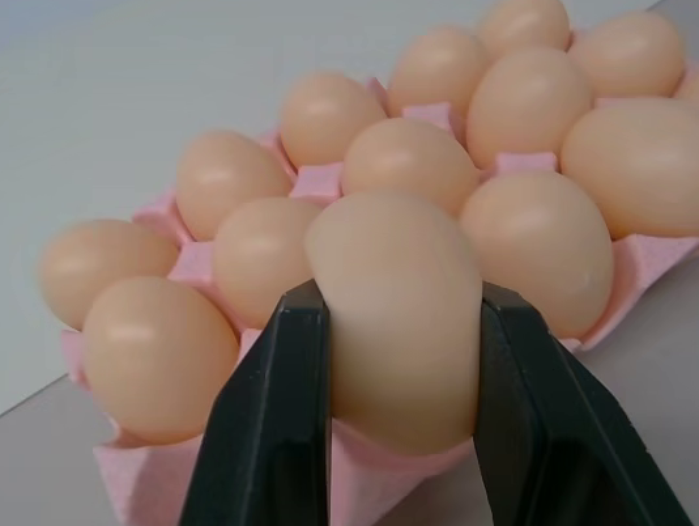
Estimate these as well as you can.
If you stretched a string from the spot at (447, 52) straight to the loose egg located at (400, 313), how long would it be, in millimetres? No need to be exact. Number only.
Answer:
144
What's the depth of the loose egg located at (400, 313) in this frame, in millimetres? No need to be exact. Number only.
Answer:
82
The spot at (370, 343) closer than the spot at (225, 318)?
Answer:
Yep.
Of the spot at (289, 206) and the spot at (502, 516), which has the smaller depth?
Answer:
spot at (502, 516)
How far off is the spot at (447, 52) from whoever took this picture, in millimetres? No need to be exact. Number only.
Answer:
194
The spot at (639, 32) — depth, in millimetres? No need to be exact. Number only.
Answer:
181
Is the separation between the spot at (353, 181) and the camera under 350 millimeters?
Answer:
Yep.
